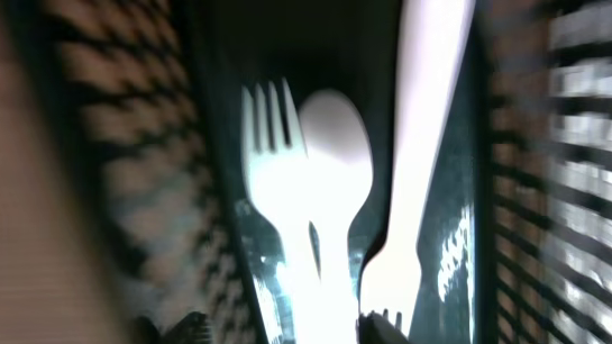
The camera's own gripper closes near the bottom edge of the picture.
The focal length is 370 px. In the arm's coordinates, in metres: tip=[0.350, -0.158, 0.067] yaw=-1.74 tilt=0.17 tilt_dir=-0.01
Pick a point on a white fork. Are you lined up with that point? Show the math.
White fork: pixel (273, 164)
Going straight down, the gripper lands at: (282, 232)
Offset right in the image ≈ -0.004 m
Offset up in the image ≈ 0.031 m
Image right, in the arm's axes = (cos(yaw), sin(yaw)) = (cos(-1.74), sin(-1.74)) = (-0.168, -0.986)
Image up, in the arm's axes = (-sin(yaw), cos(yaw)) = (0.986, -0.168)
Move = offset right · image right + offset up · image up = -0.004 · (-0.168, -0.986) + 0.031 · (0.986, -0.168) = (0.031, -0.001) m
Goal = tip + move = (0.350, -0.158) + (0.031, -0.001) = (0.381, -0.159) m
Distance to move = √(0.031² + (-0.001)²) = 0.031 m
Lined up (within 0.02 m)? 0.031 ≥ 0.02, so no
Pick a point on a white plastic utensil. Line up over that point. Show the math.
White plastic utensil: pixel (436, 18)
Going straight down, the gripper lands at: (282, 232)
Offset right in the image ≈ 0.055 m
Offset up in the image ≈ 0.087 m
Image right, in the arm's axes = (cos(yaw), sin(yaw)) = (cos(-1.74), sin(-1.74)) = (-0.168, -0.986)
Image up, in the arm's axes = (-sin(yaw), cos(yaw)) = (0.986, -0.168)
Move = offset right · image right + offset up · image up = 0.055 · (-0.168, -0.986) + 0.087 · (0.986, -0.168) = (0.077, -0.069) m
Goal = tip + move = (0.350, -0.158) + (0.077, -0.069) = (0.427, -0.227) m
Distance to move = √(0.077² + (-0.069)²) = 0.103 m
Lined up to begin with (within 0.02 m)? 0.103 ≥ 0.02, so no
